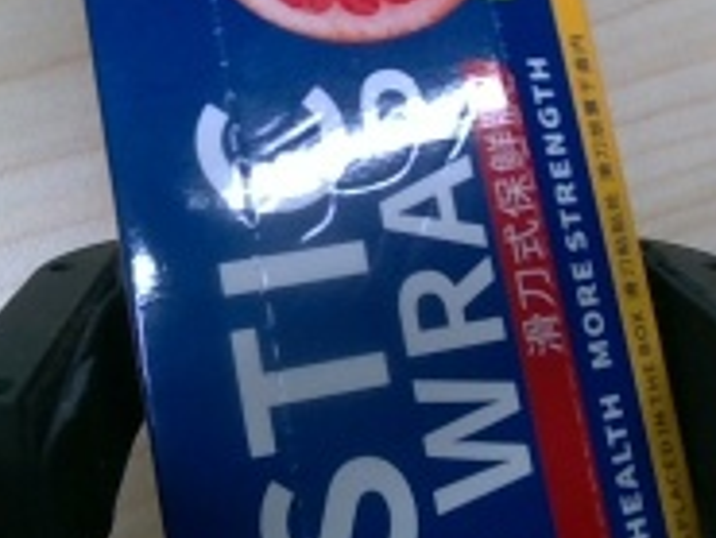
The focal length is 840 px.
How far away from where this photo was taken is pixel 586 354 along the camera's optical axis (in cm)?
7.1

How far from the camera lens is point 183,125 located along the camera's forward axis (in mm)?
67

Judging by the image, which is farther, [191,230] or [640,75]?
[640,75]

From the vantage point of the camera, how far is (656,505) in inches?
2.79

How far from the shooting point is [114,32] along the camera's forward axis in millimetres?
67

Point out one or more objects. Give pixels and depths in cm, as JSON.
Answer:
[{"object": "box", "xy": [354, 172], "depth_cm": 6.9}]

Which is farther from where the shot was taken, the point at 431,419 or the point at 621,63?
the point at 621,63

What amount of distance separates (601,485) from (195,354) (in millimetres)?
35

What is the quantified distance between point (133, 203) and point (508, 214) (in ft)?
0.101

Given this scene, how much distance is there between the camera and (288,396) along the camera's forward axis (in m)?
0.066

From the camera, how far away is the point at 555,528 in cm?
6.9

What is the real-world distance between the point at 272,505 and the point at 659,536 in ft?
0.105

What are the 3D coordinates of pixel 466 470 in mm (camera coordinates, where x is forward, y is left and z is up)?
(68, -8, -16)

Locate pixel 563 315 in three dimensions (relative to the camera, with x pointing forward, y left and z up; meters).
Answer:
(0.071, -0.017, -0.004)

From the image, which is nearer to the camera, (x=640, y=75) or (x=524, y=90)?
(x=524, y=90)

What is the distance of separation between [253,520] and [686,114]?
11.7cm

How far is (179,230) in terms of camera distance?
6.6 centimetres

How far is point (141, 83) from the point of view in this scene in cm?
6.7
